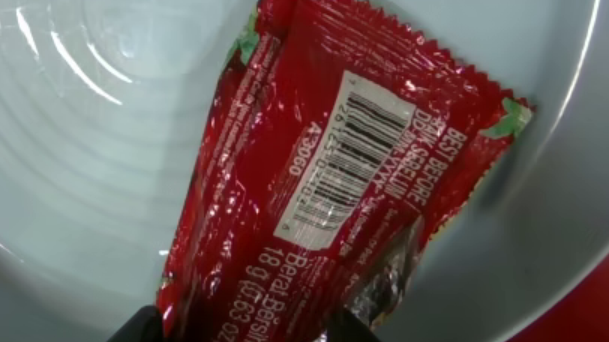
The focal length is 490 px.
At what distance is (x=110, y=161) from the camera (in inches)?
4.32

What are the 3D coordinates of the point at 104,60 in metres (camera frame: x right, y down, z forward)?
(-0.044, -0.024, 0.101)

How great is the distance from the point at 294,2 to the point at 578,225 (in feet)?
0.210

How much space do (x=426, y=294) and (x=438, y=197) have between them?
2.8 centimetres

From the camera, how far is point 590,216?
3.62 inches

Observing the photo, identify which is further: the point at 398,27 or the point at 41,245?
the point at 41,245

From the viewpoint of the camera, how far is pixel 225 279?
0.085m

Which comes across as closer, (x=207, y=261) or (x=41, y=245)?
(x=207, y=261)

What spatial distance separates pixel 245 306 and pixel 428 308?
43mm

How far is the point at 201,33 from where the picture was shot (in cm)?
9.7

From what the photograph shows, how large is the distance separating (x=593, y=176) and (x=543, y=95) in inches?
0.64

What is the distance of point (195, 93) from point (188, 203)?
0.026 meters

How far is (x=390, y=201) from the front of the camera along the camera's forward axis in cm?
8.9

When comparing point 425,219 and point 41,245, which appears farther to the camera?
point 41,245

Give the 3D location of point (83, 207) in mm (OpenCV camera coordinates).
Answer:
(-55, 9, 115)

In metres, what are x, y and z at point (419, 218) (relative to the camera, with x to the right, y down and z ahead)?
(0.021, 0.009, 0.093)

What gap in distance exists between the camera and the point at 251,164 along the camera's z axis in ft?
0.270

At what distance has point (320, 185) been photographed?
8.4 cm

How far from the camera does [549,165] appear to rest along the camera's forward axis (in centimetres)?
9.6

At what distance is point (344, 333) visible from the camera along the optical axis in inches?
3.30

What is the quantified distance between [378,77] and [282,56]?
0.055ft
